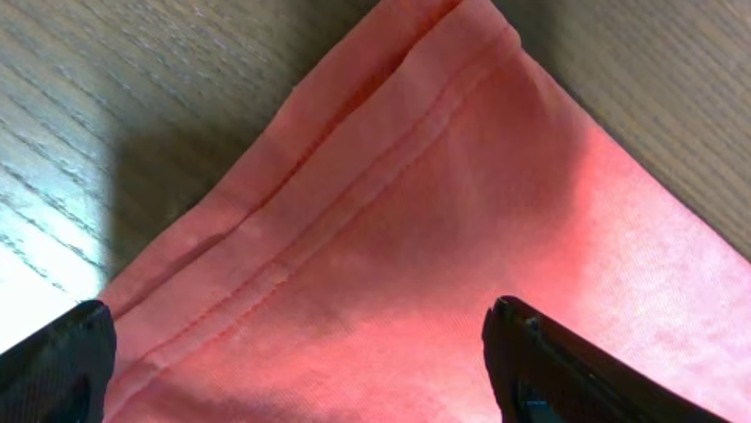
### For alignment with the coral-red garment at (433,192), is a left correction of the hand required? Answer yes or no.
no

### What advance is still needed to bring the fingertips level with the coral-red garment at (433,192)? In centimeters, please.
Roughly 5.0 cm ahead of the tips.

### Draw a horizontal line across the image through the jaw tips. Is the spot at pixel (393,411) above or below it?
The spot at pixel (393,411) appears below the jaw tips in the image.

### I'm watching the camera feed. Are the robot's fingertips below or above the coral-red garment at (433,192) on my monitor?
In the 2D image, the robot's fingertips are below the coral-red garment at (433,192).

